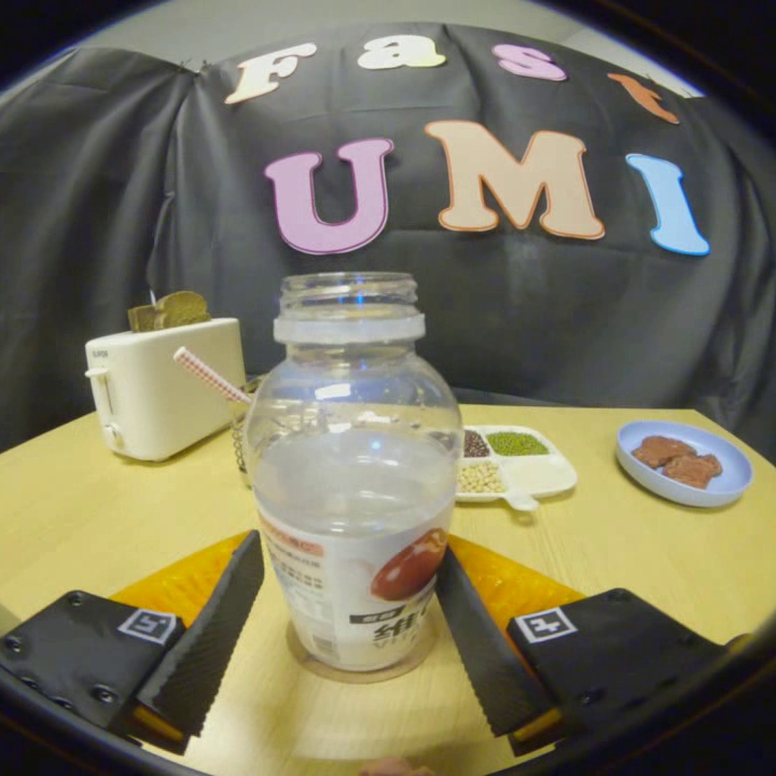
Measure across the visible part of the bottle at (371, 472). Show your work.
Actual size: about 5.8 cm
Opposite edges: (246, 472), (457, 472)
Size in the image = 457 - 246 = 211 px
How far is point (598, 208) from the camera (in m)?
0.447
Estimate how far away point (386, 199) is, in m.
0.591
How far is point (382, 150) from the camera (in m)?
0.551
